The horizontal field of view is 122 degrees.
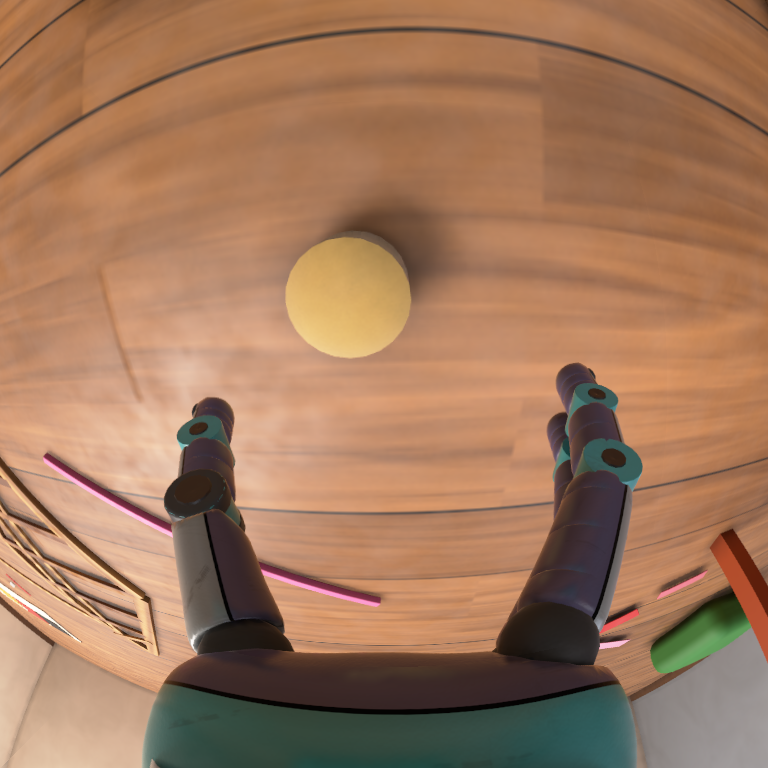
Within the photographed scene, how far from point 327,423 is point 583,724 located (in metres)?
0.27

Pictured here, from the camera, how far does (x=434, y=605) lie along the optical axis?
0.43 m

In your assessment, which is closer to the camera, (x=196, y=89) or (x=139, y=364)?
(x=196, y=89)

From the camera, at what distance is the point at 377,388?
0.27m

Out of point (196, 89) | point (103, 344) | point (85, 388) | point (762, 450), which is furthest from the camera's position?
point (762, 450)

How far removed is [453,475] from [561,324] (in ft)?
0.52

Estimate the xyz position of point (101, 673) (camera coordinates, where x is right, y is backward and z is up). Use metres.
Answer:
(-2.459, -1.698, -2.520)

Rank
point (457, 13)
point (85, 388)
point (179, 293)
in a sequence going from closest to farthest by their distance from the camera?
point (457, 13) < point (179, 293) < point (85, 388)

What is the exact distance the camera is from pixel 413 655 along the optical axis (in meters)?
0.04

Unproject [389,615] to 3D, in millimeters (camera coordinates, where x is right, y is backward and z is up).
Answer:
(8, -454, -340)

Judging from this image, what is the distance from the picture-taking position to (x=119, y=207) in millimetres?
196

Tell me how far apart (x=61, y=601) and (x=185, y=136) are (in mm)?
1400

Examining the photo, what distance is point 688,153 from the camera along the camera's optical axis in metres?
0.16

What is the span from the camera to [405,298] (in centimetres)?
19.0

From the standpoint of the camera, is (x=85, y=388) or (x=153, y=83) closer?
(x=153, y=83)

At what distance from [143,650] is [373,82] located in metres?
1.53

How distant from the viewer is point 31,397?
0.29m

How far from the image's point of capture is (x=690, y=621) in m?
0.57

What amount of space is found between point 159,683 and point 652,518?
245.6cm

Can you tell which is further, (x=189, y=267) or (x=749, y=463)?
(x=749, y=463)

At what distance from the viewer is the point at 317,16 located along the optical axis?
137 millimetres

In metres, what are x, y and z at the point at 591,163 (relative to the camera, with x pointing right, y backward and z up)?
(0.136, -0.178, 0.145)

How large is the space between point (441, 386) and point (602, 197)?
0.18 meters
